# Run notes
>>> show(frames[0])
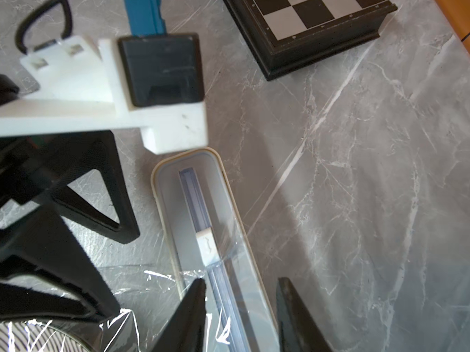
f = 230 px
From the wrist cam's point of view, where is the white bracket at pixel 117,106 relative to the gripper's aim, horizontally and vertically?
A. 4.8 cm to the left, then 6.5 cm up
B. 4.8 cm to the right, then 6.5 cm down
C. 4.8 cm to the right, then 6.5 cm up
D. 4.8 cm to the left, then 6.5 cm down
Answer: A
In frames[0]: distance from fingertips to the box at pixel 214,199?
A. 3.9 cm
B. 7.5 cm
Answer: B
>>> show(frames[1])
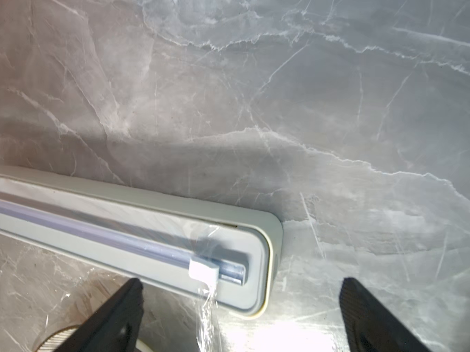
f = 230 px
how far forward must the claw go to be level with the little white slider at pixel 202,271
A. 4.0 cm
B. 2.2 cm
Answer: A
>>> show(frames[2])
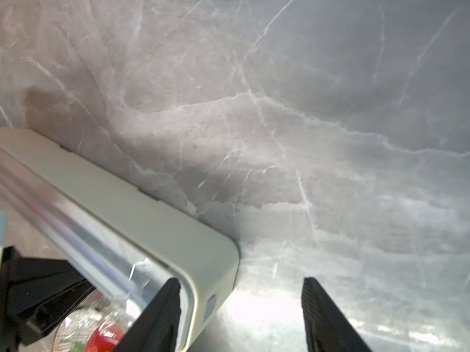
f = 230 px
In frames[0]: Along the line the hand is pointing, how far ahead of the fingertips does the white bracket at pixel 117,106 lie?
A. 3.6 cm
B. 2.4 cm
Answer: B
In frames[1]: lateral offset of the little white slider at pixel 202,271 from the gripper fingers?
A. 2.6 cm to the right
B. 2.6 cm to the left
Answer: B
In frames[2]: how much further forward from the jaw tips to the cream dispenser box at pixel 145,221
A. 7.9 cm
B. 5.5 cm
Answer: A
